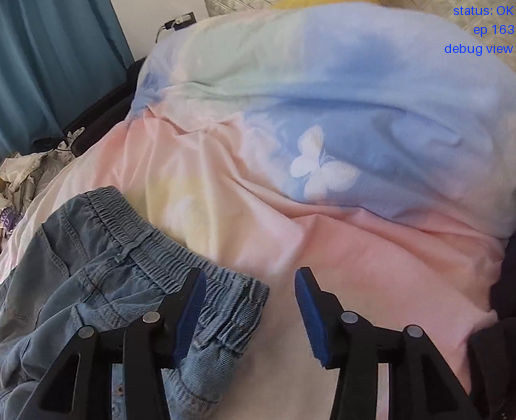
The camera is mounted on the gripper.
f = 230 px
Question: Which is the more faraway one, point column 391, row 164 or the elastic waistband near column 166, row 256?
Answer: the elastic waistband near column 166, row 256

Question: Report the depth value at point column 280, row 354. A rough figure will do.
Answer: 6 in

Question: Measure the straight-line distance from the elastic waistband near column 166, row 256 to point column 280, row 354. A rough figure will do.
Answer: 6 in

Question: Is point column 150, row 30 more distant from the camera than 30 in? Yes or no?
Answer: yes

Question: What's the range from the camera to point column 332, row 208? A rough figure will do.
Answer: 8 in

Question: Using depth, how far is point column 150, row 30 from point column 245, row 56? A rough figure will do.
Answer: 50 in

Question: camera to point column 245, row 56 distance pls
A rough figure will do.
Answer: 11 in

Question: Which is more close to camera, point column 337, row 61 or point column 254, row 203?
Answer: point column 337, row 61

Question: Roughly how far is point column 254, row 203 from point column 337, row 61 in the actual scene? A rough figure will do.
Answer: 6 in

